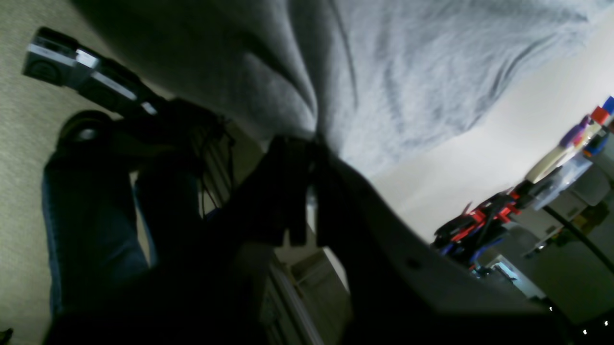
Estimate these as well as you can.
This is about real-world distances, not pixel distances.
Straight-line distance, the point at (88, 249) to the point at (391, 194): 61 cm.
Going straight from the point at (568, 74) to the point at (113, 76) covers 94 cm.
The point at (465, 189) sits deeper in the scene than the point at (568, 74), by 14 cm.
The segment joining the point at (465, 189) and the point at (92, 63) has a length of 90 cm.
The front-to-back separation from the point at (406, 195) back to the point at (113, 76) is 38 cm.
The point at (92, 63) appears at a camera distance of 66 cm.
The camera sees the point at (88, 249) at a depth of 53 cm.
